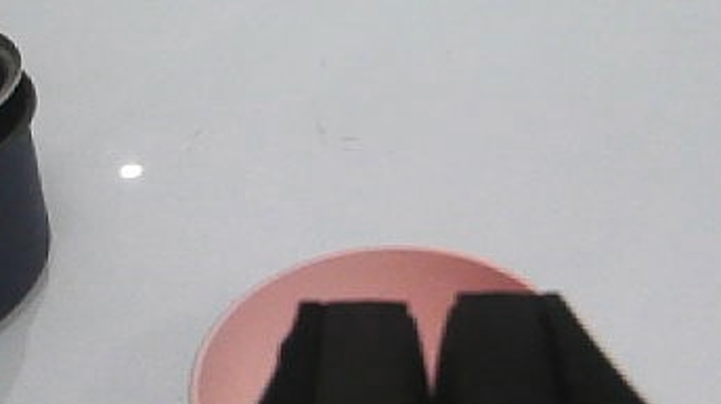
The distance from the gripper fingertips to the pink bowl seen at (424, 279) is what? -> approximately 29.3 cm
